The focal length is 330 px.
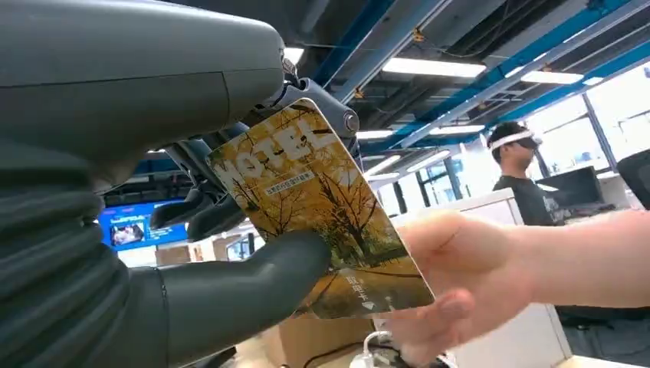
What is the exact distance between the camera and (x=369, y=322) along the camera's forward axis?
759 millimetres

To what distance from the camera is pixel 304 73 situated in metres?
3.392

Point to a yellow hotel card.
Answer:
(321,206)
